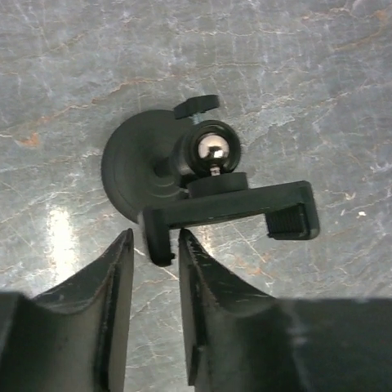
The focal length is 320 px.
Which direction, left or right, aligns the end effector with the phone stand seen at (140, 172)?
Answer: left
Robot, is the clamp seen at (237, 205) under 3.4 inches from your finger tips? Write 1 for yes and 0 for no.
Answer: 1
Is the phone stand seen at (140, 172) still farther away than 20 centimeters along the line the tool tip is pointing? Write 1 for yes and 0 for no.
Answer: 0
